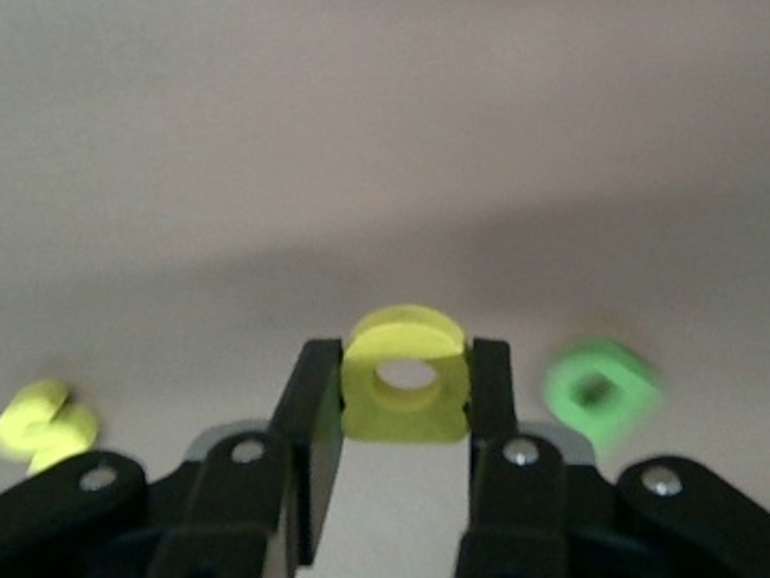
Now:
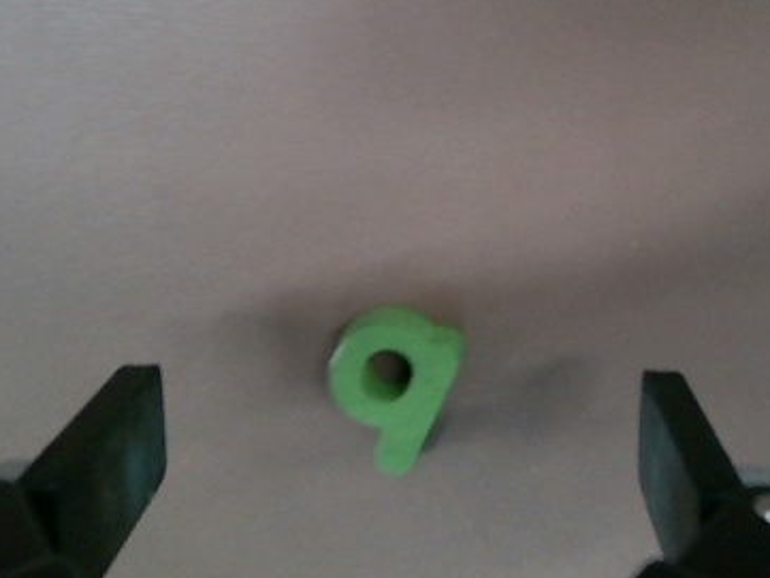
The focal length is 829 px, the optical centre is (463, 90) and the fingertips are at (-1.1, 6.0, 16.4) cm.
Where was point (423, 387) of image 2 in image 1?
[625, 401]
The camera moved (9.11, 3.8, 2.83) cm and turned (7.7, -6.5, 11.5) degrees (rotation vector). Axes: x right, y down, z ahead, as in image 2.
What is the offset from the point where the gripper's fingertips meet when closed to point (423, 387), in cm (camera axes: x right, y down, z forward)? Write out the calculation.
In image 1: (625, 401)
Lens distortion: small
Corrected for the turn = (625, 401) rotated by (-7.7, 6.5, -11.5) degrees = (815, 495)
Shift in x = 815 − 423 = 392 px
Pixels from centre = 815 − 463 = 352 px
Depth = (focal length × move right − pixels from centre × move ahead) ÷ shift = (829 × 9.11 − 352 × 2.83) ÷ 392 = (7552.19 − 996.16) ÷ 392 = 6556.03 ÷ 392 = 16.7 cm
Right of the camera = (x − centre x) × depth ÷ focal length = (423 − 463) × 16.7 ÷ 829 = -0.8 cm
Down from the camera = (y − centre y) × depth ÷ focal length = (387 − 90) × 16.7 ÷ 829 = 6.0 cm
Offset = (right, down, depth) − fingertips = (-0.8, 6.0, 16.7) − (-1.1, 6.0, 16.4) = (0.3, 0.0, 0.3) cm
Between the fingers? yes
